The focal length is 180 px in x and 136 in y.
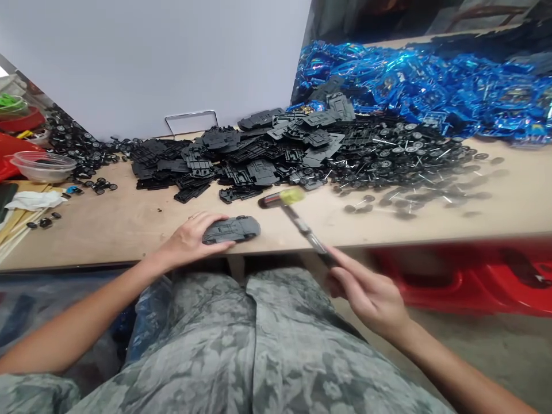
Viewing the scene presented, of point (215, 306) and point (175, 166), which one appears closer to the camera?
point (215, 306)

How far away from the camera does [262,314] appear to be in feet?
0.788

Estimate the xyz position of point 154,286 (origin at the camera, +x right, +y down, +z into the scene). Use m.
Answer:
(-0.412, 0.368, 0.537)

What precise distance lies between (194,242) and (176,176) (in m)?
0.262

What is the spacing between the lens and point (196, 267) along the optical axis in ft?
1.303

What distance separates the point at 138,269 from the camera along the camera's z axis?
0.232 metres

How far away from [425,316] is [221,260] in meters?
1.139

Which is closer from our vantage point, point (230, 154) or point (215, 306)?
point (215, 306)

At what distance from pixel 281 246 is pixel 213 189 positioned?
228mm

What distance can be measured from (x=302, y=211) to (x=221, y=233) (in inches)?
7.49

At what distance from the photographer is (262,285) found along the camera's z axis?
0.352m

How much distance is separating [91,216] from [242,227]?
0.380 m

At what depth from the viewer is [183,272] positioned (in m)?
0.380

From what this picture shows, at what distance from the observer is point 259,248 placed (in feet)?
1.136

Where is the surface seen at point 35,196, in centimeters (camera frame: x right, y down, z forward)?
(-57.8, -3.4, 30.3)

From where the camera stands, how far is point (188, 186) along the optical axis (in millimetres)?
392

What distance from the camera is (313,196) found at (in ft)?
1.452

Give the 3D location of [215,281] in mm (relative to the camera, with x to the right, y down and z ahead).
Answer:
(-145, 243, 417)

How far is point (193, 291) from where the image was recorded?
38.5cm

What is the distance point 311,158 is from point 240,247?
31.2 cm
